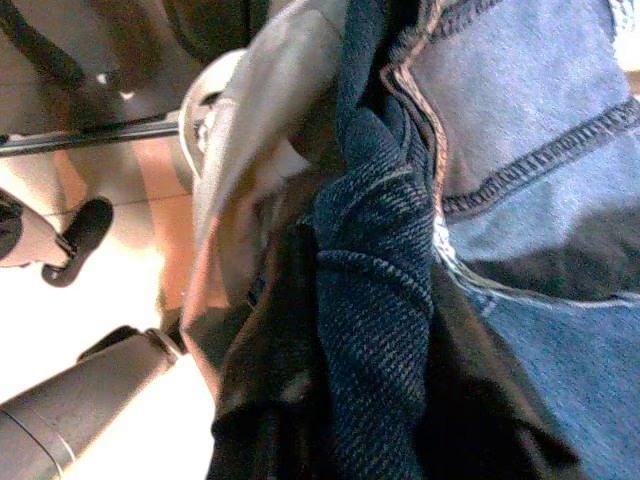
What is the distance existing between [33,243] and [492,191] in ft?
1.860

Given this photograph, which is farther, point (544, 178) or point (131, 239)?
point (131, 239)

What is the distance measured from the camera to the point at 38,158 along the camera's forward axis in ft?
2.262

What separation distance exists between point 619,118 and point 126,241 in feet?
2.414

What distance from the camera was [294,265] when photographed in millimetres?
70

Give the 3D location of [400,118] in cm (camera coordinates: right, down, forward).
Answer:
(2.2, -3.1, 10.7)

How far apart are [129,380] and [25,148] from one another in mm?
501

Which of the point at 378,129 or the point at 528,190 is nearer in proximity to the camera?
the point at 378,129

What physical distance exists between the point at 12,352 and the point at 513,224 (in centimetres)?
82.7

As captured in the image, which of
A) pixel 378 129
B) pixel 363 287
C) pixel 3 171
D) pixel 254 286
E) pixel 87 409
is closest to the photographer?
pixel 363 287

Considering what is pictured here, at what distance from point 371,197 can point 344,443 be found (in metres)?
0.037

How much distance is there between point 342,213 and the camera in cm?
6.9

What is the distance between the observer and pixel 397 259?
6.2 cm

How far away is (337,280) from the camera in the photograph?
0.064m

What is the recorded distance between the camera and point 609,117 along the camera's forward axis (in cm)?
13.6

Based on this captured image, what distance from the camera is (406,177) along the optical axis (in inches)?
2.70

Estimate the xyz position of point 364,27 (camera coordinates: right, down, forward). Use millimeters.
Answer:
(11, -52, 101)

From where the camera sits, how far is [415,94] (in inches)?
4.50

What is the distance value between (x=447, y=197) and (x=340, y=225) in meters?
0.064

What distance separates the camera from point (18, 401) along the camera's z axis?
0.936ft

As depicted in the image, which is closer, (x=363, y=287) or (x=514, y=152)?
(x=363, y=287)

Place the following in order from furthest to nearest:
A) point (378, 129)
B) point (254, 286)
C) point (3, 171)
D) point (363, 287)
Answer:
point (3, 171)
point (254, 286)
point (378, 129)
point (363, 287)

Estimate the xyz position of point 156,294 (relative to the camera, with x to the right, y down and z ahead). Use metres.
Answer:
(-0.291, 0.107, 0.719)
